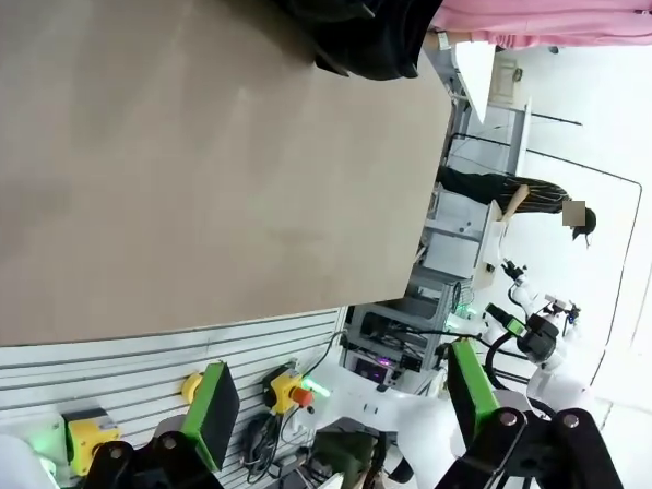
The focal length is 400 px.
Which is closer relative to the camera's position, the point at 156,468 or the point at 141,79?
the point at 156,468

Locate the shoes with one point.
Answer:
(363, 21)

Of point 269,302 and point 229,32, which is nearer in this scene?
point 229,32

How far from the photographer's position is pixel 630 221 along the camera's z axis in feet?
9.998

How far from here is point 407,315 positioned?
2.842 metres

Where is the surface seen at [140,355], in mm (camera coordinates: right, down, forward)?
(-289, 170, 553)

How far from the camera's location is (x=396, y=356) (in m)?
2.946

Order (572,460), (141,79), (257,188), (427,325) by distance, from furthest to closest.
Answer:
(427,325), (257,188), (141,79), (572,460)

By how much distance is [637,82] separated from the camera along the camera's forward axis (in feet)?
9.916

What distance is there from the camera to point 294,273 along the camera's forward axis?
0.609m

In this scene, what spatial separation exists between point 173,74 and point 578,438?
1.308 feet

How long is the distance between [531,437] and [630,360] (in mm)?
4196

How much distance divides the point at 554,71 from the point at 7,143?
15.019 ft

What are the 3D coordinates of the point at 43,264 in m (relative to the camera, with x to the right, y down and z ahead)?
(-0.239, 0.016, 0.275)

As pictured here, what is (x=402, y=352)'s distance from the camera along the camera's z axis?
116.20 inches

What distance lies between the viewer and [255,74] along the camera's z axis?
431 millimetres

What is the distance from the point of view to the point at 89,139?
0.287 meters

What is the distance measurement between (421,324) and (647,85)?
355.1cm
